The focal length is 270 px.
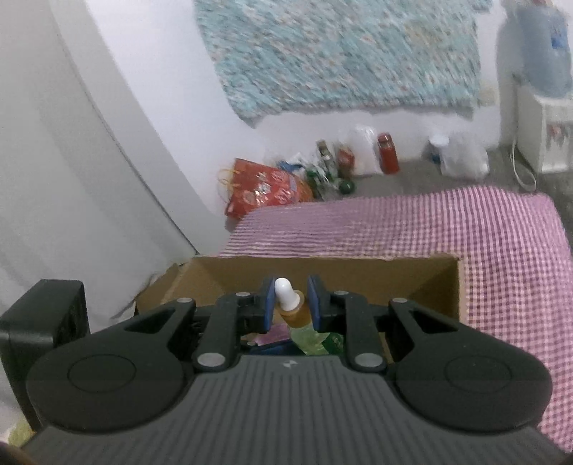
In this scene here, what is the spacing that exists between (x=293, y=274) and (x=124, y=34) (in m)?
1.195

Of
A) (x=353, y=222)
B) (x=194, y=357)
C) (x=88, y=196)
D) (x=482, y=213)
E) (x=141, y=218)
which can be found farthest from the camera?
(x=141, y=218)

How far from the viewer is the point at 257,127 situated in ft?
5.211

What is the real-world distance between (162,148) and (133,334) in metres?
1.130

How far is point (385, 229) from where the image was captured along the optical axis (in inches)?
16.95

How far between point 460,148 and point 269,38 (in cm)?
114.7

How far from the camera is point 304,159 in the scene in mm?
1496

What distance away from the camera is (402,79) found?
3.629 ft

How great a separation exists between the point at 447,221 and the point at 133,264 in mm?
1416

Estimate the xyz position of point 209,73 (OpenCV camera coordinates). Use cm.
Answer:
(-45.3, -81.6, 126.9)

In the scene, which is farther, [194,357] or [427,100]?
[427,100]

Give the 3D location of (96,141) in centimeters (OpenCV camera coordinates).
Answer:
(-92.1, -37.7, 98.7)

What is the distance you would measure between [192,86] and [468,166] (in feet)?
4.825

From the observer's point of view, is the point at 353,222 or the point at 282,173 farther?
the point at 282,173

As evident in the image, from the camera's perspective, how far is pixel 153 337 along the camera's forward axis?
6.3 cm

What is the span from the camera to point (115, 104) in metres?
0.904

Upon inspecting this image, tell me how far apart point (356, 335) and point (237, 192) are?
1.127m

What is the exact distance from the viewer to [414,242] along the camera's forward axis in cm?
38.5

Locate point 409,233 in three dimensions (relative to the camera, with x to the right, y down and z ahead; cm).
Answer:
(18.8, 1.9, 40.1)

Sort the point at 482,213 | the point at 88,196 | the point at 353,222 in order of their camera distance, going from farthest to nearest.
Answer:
1. the point at 88,196
2. the point at 353,222
3. the point at 482,213

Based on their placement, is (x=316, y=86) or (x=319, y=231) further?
(x=316, y=86)

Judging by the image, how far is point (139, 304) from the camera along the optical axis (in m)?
1.278

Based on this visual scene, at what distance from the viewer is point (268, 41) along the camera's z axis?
1165 mm
